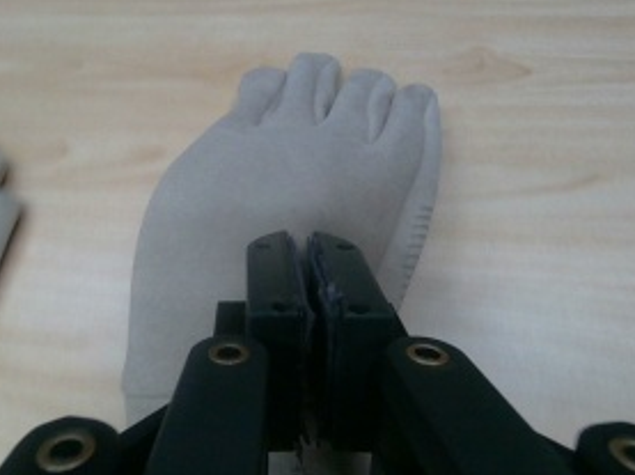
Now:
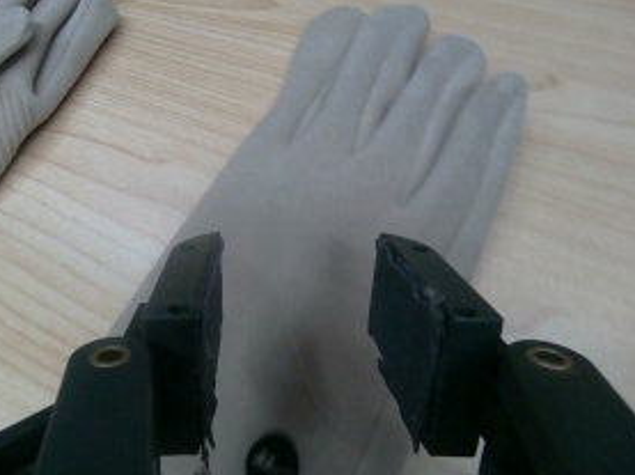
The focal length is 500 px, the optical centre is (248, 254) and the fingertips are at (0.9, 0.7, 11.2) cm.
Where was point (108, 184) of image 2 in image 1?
[41, 380]
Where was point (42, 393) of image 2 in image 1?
out of view
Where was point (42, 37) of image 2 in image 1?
out of view
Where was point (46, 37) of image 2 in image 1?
out of view
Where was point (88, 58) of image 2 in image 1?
[0, 253]
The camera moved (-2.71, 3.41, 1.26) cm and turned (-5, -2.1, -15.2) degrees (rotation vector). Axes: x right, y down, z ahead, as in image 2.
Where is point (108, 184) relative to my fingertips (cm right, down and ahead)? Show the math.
In image 1: (41, 380)
Lens distortion: small
Corrected for the turn = (41, 380) rotated by (5, 2.1, 15.2) degrees = (45, 279)
Parallax in y = 279 - 184 = 95 px
Pixels from centre = 279 - 254 = 25 px
Depth = (focal length × move down - pixels from centre × move ahead) / parallax = (500 × 3.41 - 25 × 1.26) / 95 = (1705 - 31.5) / 95 = 1673.5 / 95 = 17.6 cm
Right of the camera = (x - centre x) × depth / focal length = (108 - 248) × 17.6 / 500 = -4.9 cm
Down from the camera = (y - centre y) × depth / focal length = (184 - 254) × 17.6 / 500 = -2.5 cm
From the fingertips = (right, down, depth) - fingertips = (-4.9, -2.5, 17.6) - (0.9, 0.7, 11.2) = (-5.8, -3.2, 6.4) cm
Between the fingers? no
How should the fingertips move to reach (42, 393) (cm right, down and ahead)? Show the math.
In image 1: out of view, so can't triangulate
Estimated depth ≈ 14.0 cm
Right of the camera = (x - centre x) × depth / focal length = (42 - 248) × 14.0 / 500 = -5.8 cm
Down from the camera = (y - centre y) × depth / focal length = (393 - 254) × 14.0 / 500 = 3.9 cm
From the fingertips = (right, down, depth) - fingertips = (-5.8, 3.9, 14.0) - (0.9, 0.7, 11.2) = (-6.7, 3.2, 2.8) cm
Between the fingers? no
